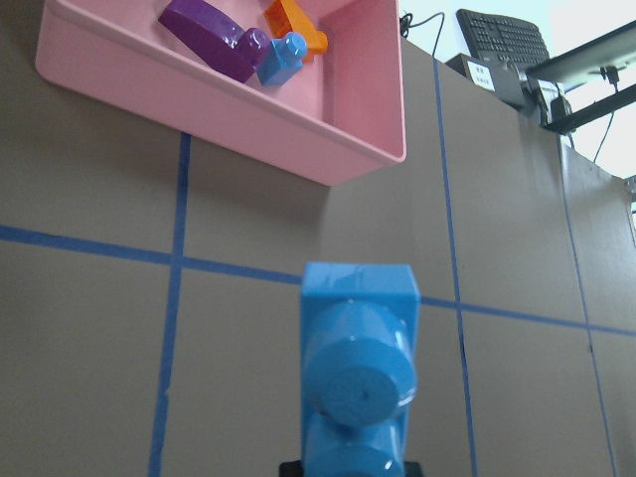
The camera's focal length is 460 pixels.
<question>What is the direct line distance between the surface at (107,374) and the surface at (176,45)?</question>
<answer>30.2 centimeters</answer>
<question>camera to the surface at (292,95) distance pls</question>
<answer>52.0 centimeters</answer>
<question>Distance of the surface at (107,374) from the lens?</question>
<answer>33.5 centimeters</answer>
